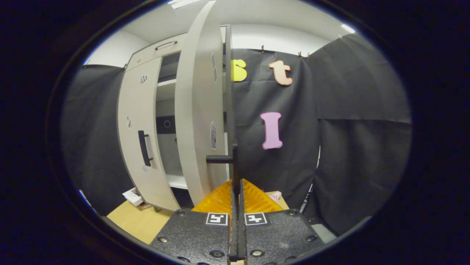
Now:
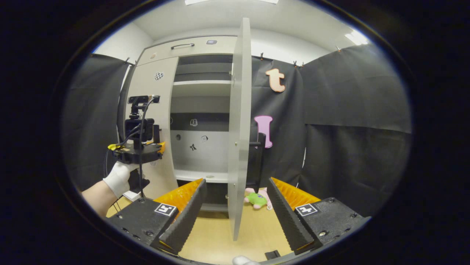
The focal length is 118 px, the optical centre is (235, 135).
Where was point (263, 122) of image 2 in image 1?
[271, 119]
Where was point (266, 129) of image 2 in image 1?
[274, 127]
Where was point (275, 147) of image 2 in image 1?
[286, 147]
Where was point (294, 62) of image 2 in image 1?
[299, 53]
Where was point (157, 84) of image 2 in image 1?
[142, 87]
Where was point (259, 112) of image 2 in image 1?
[265, 109]
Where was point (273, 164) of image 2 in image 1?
[284, 165]
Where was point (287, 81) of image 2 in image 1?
[294, 73]
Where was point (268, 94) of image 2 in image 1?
[274, 88]
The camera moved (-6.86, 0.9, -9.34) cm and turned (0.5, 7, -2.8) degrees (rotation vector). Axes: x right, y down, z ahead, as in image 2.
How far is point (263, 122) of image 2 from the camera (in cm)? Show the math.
Same point in image 1: (271, 119)
Lens distortion: small
Without the rotation = (271, 119) rotated by (-0.5, -7, 2.8) degrees = (256, 122)
Shift in x = 256 - 263 = -7 px, too small to triangulate
Depth by eye ≈ 100.9 cm
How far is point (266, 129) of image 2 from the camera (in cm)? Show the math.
Same point in image 1: (274, 127)
Lens distortion: small
Without the rotation = (274, 127) rotated by (-0.5, -7, 2.8) degrees = (259, 130)
Shift in x = 259 - 266 = -7 px, too small to triangulate
Depth by eye ≈ 102.0 cm
